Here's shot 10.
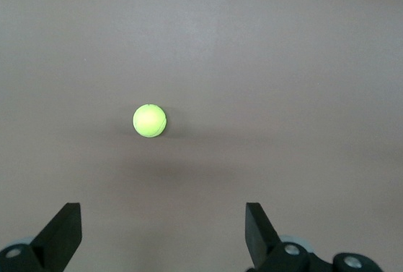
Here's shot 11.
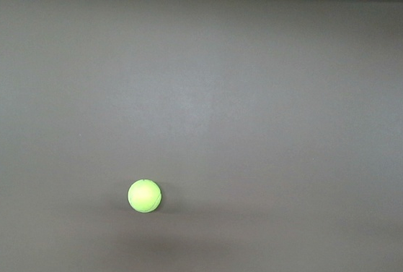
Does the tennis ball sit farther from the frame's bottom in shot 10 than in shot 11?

Yes

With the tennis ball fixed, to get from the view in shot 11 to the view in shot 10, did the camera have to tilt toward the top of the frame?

No

